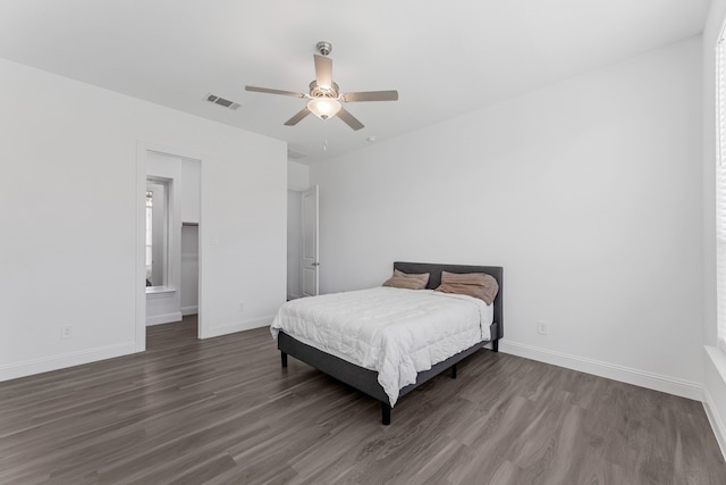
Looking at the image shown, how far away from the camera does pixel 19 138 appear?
9.82 feet

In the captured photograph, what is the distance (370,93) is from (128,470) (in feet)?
9.26

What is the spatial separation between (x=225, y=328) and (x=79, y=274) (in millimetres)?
1742

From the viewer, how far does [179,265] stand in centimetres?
533

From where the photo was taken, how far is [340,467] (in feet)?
5.84

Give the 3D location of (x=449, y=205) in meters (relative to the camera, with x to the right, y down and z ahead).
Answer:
(1.15, -0.50, 4.17)

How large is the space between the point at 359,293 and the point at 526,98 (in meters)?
2.89

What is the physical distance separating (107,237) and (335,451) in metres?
3.33

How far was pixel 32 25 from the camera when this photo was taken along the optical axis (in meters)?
2.46

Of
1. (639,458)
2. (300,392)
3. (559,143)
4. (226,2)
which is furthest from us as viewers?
(559,143)

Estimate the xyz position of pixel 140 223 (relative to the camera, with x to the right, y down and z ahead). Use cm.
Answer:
(-259, -22, 366)

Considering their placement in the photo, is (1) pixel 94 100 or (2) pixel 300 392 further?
(1) pixel 94 100

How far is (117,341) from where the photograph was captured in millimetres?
3500

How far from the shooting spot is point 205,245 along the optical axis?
166 inches

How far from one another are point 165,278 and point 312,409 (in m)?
4.22

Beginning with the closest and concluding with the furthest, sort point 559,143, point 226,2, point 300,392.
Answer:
point 226,2
point 300,392
point 559,143

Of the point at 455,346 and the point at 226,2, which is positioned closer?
the point at 226,2

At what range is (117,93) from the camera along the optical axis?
11.5ft

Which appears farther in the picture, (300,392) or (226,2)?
(300,392)

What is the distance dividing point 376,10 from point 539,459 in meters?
3.11

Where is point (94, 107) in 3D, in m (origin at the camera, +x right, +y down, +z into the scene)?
(-2.89, -1.45, 3.38)

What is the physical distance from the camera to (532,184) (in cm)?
344

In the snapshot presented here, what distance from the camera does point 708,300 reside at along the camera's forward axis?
2.35m
